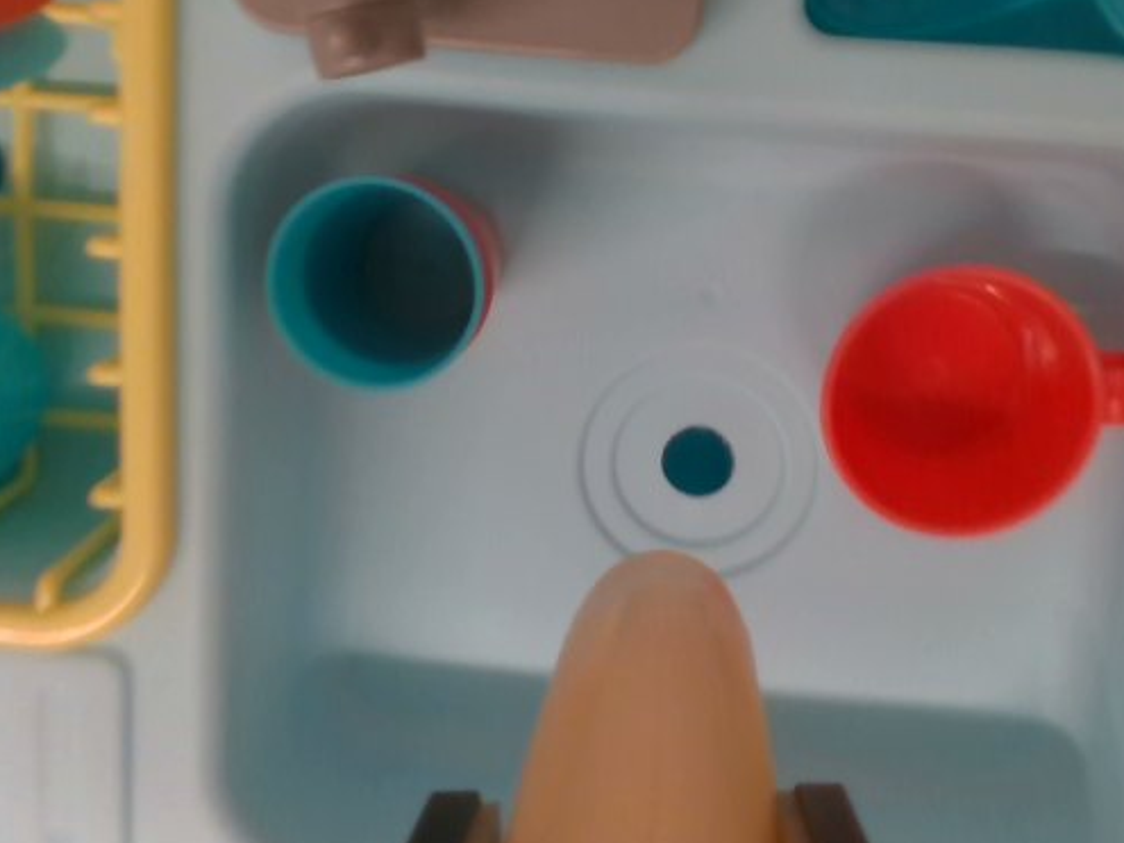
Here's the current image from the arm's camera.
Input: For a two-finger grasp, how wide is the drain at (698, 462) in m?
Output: ~0.018 m
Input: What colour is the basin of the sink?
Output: The basin of the sink is light grey.
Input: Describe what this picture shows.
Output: A view from above of a toy sink with two cups in its basin, a rack beside it, and part of the gripper at the bottom edge.
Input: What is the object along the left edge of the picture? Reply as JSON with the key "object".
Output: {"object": "dish rack"}
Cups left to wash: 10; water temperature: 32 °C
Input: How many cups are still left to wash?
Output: There are 10 cups left to wash.
